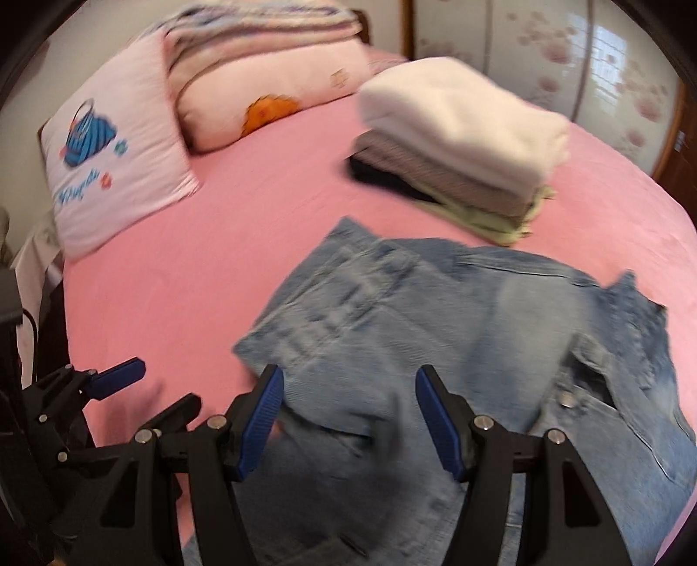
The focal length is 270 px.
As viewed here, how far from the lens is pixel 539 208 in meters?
0.326

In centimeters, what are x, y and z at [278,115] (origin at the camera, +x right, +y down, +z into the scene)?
(-17.7, -45.9, 53.0)

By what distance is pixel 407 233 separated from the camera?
30.3 cm

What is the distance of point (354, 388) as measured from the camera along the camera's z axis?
0.612 feet

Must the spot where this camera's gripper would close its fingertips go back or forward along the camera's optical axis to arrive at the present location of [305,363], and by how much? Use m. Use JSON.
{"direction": "forward", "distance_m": 0.063}

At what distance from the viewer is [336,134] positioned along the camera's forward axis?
46.9 centimetres

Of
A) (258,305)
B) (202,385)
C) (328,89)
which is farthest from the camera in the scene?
(328,89)

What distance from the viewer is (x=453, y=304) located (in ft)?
0.768

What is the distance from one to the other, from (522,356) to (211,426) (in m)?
0.238

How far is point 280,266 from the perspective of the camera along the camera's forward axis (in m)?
0.284

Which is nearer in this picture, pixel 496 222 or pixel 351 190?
pixel 496 222

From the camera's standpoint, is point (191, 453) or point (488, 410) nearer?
point (191, 453)

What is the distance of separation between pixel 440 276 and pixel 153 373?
315mm

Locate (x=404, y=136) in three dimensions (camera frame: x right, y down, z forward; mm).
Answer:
(69, -207, 286)

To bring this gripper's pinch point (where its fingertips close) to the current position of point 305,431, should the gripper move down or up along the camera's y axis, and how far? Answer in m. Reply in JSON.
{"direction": "down", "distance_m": 0.062}

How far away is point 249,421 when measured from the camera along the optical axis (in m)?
0.078

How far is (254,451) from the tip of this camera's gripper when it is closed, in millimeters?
65

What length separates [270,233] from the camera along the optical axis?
0.315 m

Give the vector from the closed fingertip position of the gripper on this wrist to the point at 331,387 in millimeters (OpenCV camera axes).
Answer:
(-14, 27, 57)

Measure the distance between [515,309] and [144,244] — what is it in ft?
1.713

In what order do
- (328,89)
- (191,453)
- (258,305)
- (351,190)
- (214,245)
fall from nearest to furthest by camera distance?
1. (191,453)
2. (258,305)
3. (214,245)
4. (351,190)
5. (328,89)

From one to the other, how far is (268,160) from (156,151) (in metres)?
0.215

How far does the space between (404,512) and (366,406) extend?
88 millimetres

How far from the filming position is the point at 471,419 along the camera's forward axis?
0.257 ft

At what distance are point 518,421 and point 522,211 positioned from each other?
9.27 inches

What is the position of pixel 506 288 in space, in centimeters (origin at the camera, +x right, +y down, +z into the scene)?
(16.1, -1.1, 23.9)

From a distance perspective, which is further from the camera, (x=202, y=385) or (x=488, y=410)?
(x=202, y=385)
